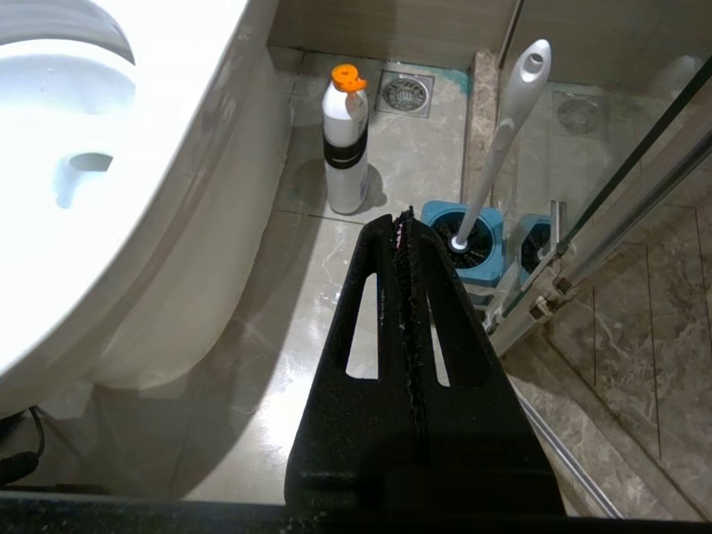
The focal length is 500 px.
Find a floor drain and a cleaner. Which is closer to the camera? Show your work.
Floor drain: at (405, 89), depth ~ 90.5 cm
Cleaner: at (347, 103), depth ~ 58.3 cm
Compare the depths: 58.3 < 90.5
Closer: cleaner
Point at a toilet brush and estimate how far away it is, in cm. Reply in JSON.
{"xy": [466, 226], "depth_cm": 54.7}
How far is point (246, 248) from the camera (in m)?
0.73
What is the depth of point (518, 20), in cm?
76.4
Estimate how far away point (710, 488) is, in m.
0.60
